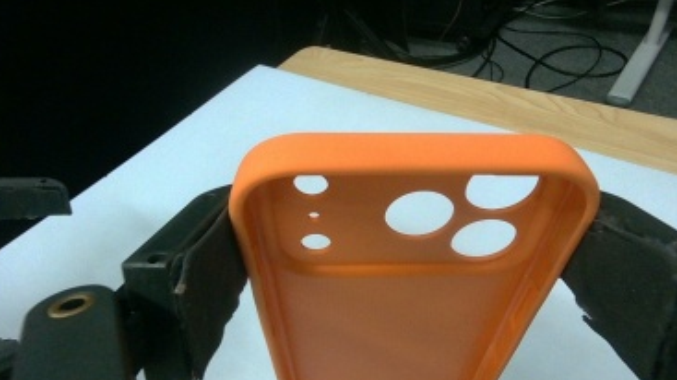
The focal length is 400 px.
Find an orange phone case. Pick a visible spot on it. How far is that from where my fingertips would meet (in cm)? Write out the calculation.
Where the fingertips would meet: at (394, 209), depth ≈ 11.2 cm
Orange phone case: at (397, 310), depth ≈ 10.6 cm
Forward = object depth − fingertip depth = 10.6 − 11.2 = -0.6 cm
Right of the fingertips ≈ 0.0 cm
Down from the fingertips ≈ 2.6 cm
Total distance = √(forward² + right² + down²) = √((-0.6)² + 0.0² + 2.6²) = 2.7 cm
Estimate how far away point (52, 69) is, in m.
0.82
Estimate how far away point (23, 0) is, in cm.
74.9
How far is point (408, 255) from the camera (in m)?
0.09
